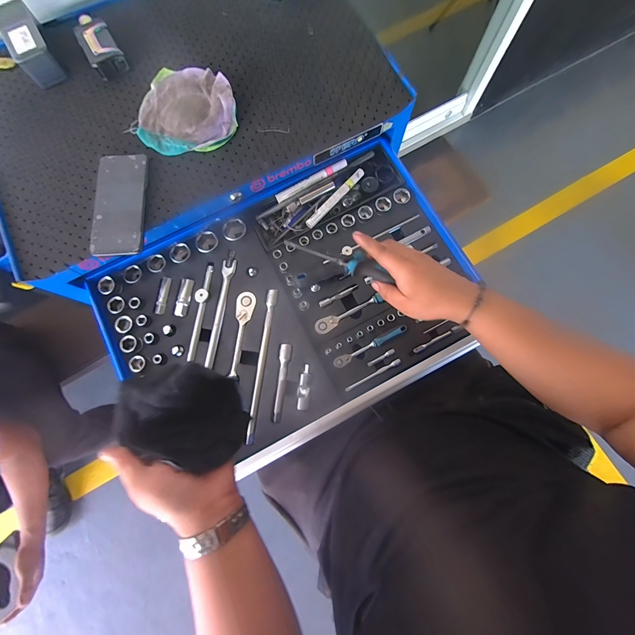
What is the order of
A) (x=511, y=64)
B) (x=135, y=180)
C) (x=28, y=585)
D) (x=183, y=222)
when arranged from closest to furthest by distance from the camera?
(x=135, y=180), (x=183, y=222), (x=28, y=585), (x=511, y=64)

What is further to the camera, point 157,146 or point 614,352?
point 157,146

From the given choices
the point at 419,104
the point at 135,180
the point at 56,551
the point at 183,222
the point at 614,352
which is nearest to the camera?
the point at 614,352

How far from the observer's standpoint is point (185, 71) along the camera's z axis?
47.9 cm

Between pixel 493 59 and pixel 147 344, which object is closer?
pixel 147 344

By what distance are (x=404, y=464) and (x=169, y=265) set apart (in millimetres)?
483

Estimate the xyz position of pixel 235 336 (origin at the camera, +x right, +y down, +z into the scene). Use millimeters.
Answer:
(-138, 31, 486)

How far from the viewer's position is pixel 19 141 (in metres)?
0.471

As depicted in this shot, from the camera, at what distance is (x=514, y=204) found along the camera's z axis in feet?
6.063

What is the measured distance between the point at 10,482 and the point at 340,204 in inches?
40.30

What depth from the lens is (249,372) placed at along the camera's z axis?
0.472m

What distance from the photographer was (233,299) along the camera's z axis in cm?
49.6

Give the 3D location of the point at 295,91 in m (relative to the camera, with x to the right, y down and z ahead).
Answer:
(-0.036, -0.374, 0.481)

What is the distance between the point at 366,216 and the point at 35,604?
198.8 centimetres

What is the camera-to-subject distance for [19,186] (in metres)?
0.452

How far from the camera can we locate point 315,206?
0.514 meters

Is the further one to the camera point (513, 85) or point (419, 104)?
point (419, 104)

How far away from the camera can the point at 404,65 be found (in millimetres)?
1708

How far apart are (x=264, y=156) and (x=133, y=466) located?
0.447 metres

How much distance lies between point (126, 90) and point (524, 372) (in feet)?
2.436

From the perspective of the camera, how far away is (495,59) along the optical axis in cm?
129.3

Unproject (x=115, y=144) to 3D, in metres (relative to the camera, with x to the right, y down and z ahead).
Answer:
(-0.325, -0.278, 0.467)

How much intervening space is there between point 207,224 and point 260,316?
0.628 feet
